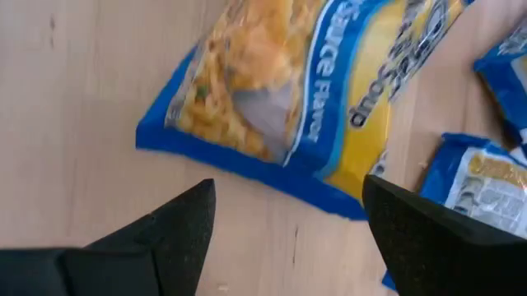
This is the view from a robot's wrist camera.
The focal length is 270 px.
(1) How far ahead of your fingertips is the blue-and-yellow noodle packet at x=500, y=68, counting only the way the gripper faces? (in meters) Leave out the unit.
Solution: 0.10
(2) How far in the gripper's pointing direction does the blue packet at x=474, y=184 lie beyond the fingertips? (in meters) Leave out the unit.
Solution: 0.06
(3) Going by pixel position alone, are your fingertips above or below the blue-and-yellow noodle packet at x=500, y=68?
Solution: below
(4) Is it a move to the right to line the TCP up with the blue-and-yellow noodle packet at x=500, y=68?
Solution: yes
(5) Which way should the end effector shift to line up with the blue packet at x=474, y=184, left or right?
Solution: right
